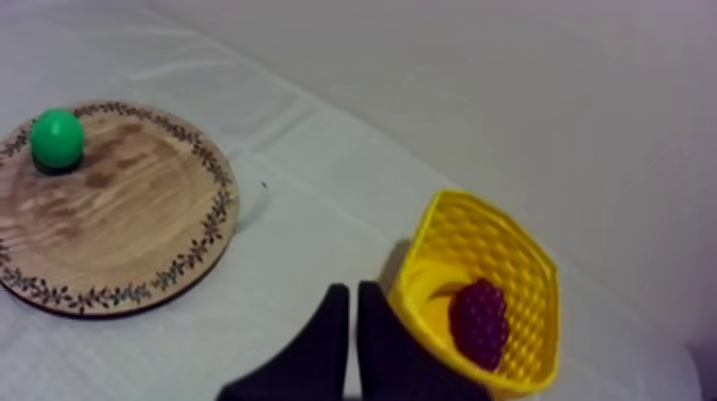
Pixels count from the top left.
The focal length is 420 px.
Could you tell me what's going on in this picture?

A dark two-fingered gripper hovers over a white cloth-like surface that holds a round board with a green object on it and a yellow basket with a purple bunch inside.

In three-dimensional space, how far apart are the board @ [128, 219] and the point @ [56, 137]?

about 11.8 centimeters

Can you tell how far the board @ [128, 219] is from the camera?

about 36.3 centimeters

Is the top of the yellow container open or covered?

Open

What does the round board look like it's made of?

Wood

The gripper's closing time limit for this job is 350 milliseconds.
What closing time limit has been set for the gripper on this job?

The closing time limit is 350 milliseconds.

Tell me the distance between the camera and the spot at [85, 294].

about 28.4 centimeters

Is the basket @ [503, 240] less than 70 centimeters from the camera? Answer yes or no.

yes

